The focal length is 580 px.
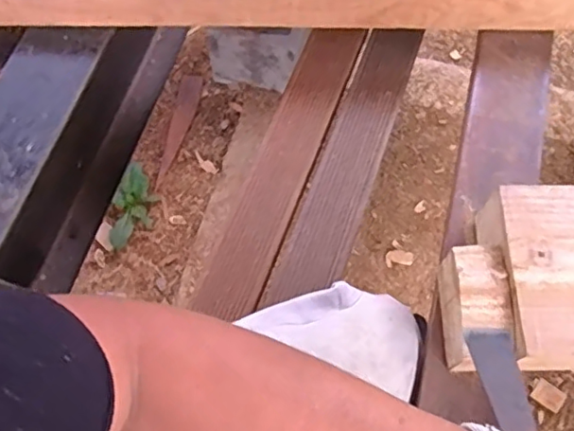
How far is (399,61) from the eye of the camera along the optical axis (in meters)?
0.760

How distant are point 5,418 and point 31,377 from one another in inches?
0.81

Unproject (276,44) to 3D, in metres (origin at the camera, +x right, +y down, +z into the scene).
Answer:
(-0.029, -0.489, 1.684)

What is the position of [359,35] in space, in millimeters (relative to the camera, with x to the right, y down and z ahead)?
(97, -239, 776)

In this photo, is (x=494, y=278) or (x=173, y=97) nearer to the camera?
(x=494, y=278)

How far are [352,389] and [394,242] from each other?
1.320m

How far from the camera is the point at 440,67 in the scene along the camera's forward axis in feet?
6.268

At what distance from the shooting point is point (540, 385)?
141.3 centimetres

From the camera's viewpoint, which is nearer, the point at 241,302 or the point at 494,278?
the point at 494,278

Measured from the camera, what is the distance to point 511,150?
644mm

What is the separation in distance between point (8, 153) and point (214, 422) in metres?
0.461

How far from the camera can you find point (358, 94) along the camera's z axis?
2.399ft

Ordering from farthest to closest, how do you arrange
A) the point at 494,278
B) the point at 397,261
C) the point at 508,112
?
1. the point at 397,261
2. the point at 508,112
3. the point at 494,278

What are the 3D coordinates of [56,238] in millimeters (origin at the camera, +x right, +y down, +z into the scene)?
(-321, 32, 823)

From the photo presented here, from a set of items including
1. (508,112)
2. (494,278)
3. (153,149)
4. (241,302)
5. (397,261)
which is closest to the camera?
(494,278)

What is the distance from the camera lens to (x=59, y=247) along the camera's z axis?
0.814 meters

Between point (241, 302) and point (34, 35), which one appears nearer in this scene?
point (241, 302)

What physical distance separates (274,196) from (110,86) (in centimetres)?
37.5

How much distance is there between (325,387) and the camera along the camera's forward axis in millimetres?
318

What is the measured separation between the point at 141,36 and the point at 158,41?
0.106ft

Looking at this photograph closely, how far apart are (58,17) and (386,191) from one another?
1.152 meters

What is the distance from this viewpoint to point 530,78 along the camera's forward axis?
2.291 feet

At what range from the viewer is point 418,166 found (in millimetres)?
1756
